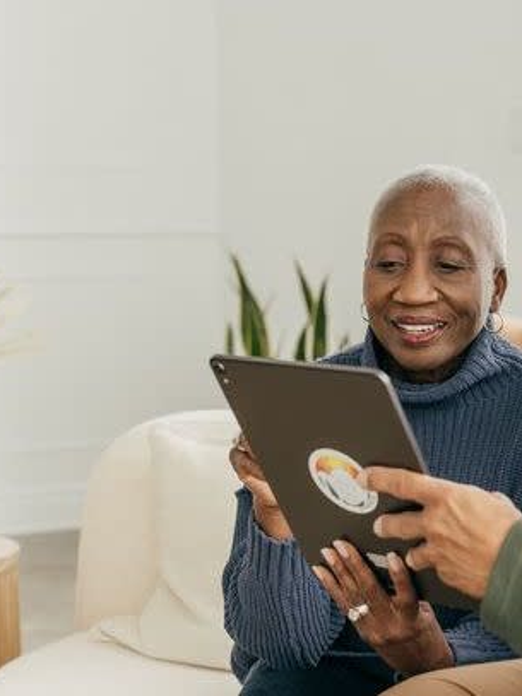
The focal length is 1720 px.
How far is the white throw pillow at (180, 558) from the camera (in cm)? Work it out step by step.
Edge pixels: (177, 417), (168, 662)
Actual size ~ 36.3 cm
Size in the image = sqrt((177 - 168)**2 + (662 - 417)**2) = 245 px
Distance from the camera = focal length * actual size / size in the image = 1720 * 36.3 / 245 = 254.8 cm
